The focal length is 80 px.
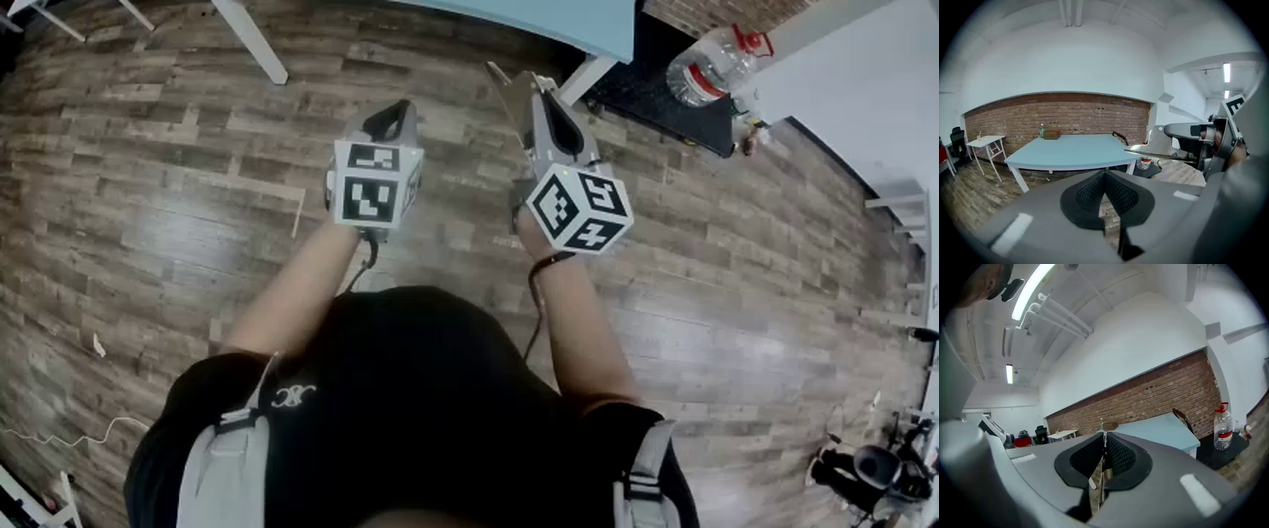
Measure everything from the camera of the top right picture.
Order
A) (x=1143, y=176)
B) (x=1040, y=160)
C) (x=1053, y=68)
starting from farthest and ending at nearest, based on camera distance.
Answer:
(x=1143, y=176), (x=1053, y=68), (x=1040, y=160)

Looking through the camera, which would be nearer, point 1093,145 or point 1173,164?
point 1093,145

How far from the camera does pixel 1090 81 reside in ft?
3.25

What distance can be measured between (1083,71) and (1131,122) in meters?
1.20

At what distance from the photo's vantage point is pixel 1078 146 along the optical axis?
0.81 m

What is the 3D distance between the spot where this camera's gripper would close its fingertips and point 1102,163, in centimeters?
49.4

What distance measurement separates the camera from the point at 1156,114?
137.1 centimetres

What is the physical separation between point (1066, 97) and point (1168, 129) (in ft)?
4.22

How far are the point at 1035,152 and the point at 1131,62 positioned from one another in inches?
73.99

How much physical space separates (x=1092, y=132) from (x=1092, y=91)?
2.114 feet

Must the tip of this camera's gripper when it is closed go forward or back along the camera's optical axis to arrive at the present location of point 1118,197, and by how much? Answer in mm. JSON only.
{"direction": "back", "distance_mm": 37}

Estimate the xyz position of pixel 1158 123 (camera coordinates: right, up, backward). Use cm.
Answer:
(115.8, 15.8, -142.3)

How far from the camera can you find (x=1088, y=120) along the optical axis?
4.059 ft

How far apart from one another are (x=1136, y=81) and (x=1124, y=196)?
5.049 ft

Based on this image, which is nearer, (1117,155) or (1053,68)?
(1117,155)

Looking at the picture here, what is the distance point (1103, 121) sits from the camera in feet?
4.28

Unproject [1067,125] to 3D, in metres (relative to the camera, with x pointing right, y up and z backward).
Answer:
(-0.573, 0.088, -1.172)

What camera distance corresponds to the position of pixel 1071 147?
774mm

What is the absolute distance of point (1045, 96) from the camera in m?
0.98

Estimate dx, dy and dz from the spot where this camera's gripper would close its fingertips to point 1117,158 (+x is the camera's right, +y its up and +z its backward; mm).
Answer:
(105, -173, -512)

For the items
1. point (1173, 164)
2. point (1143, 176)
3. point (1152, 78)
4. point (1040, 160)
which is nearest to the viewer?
point (1040, 160)

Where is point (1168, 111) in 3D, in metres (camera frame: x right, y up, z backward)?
(1.576, 0.496, -1.525)

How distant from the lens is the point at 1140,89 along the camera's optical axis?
1207 mm

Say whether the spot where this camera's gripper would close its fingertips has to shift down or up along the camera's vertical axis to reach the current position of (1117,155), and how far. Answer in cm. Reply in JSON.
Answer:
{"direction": "down", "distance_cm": 15.9}

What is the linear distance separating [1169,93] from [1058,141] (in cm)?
205.4

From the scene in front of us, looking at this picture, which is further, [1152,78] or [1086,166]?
[1152,78]

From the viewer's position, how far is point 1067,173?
4.378 ft
